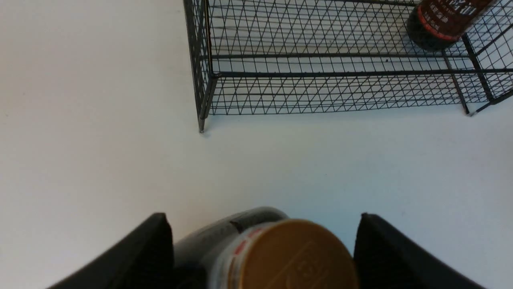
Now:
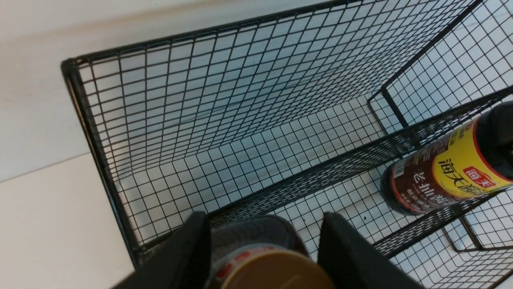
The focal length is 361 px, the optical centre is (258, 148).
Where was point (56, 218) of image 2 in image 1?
out of view
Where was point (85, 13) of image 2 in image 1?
out of view
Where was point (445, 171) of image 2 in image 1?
out of view
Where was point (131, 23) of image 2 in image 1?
out of view
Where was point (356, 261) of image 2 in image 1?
on the gripper
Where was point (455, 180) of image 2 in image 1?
out of view
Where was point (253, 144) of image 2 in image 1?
out of view
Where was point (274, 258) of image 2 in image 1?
on the gripper
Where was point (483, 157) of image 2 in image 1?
out of view
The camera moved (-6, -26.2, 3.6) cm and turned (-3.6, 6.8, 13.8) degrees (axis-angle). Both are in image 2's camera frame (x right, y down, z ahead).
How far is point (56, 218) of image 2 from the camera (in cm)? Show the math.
Same point in image 1: out of view, so can't triangulate
Estimated depth ≈ 36.8 cm
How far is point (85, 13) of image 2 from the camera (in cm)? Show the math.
Same point in image 1: out of view, so can't triangulate
Estimated depth ≈ 22.7 cm
